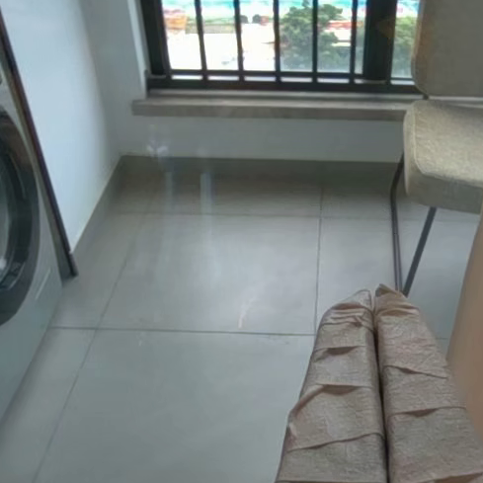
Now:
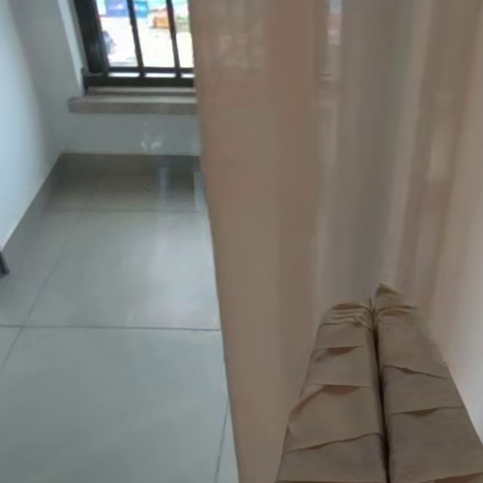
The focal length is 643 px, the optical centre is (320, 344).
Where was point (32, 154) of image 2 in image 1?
[97, 156]
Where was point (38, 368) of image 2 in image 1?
[116, 371]
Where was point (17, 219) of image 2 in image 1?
[85, 221]
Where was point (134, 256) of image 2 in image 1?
[202, 258]
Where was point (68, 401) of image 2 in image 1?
[151, 404]
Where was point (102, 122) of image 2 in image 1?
[164, 125]
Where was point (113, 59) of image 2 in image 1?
[176, 62]
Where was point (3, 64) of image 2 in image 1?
[74, 66]
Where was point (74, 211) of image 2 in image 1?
[137, 214]
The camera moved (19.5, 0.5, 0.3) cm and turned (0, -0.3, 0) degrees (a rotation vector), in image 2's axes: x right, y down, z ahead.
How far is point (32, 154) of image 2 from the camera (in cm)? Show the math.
Match in image 1: (97, 156)
Lens distortion: small
With the camera's turn undone = (97, 156) rotated by (0, 0.3, 0) degrees = (101, 156)
Parallax in x = 101 - 32 = 69 px
Pixels from centre = 101 - 320 = -219 px
Depth = (focal length * move right - pixels from centre * move ahead) / parallax = (643 * 19.5 - (-219) * 0.3) / 69 = (12538.5 - (-65.7)) / 69 = 12604.2 / 69 = 182.7 cm
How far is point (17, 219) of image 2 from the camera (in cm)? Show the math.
Match in image 1: (85, 221)
Lens distortion: small
With the camera's turn undone = (85, 221) rotated by (0, 0.3, 0) degrees = (89, 221)
Parallax in x = 89 - 17 = 72 px
Pixels from centre = 89 - 320 = -231 px
Depth = (focal length * move right - pixels from centre * move ahead) / parallax = (643 * 19.5 - (-231) * 0.3) / 72 = (12538.5 - (-69.3)) / 72 = 12607.8 / 72 = 175.1 cm
